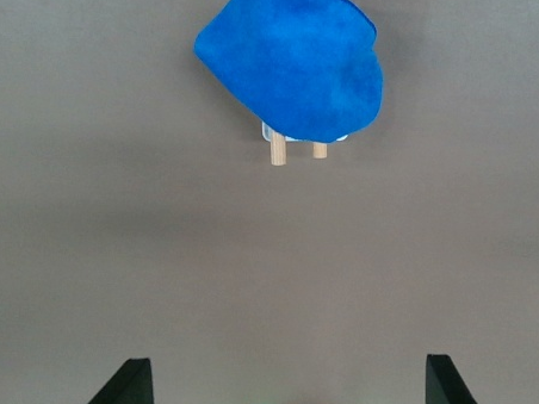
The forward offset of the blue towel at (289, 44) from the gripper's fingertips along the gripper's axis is 26.0 centimetres.
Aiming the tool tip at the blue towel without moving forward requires 1.8 centimetres left and 16.9 centimetres up.
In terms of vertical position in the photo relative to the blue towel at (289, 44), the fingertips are further down.
